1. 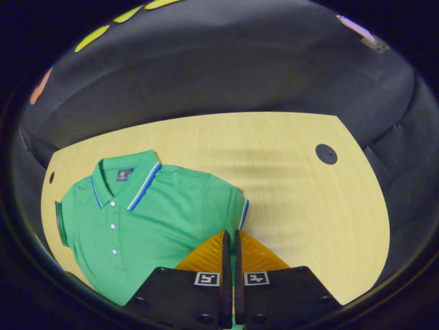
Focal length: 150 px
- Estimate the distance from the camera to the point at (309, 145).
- 261 mm
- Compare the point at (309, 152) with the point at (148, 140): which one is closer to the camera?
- the point at (309, 152)
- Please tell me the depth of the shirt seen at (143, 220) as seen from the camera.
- 195 mm
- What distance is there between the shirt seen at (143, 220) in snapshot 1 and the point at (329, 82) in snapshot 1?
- 494 mm
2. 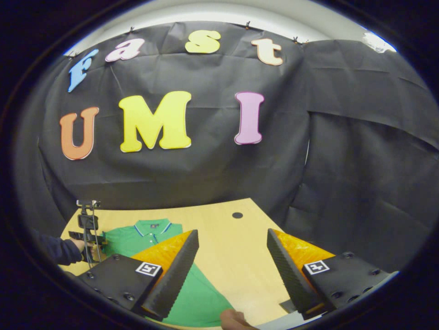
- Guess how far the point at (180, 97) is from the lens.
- 616 mm
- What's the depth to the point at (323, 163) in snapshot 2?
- 711 mm
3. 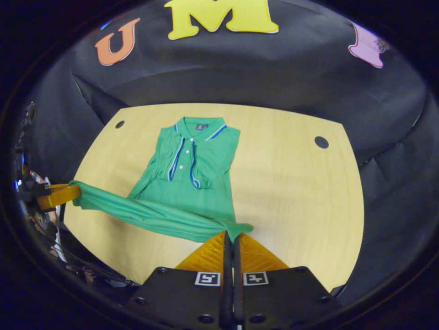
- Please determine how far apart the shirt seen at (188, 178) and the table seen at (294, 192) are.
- 269 mm
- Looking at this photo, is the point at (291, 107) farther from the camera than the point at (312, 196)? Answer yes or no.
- yes
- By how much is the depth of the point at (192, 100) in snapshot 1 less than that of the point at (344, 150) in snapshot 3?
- 78 mm
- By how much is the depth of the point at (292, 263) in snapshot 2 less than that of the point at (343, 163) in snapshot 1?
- 161 mm
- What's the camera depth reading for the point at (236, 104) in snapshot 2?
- 686 mm
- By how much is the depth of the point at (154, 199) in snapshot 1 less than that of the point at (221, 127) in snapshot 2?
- 478 mm
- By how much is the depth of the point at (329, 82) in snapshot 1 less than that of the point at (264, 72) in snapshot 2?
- 453 mm
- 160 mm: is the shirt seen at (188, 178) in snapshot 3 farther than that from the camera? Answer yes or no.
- yes
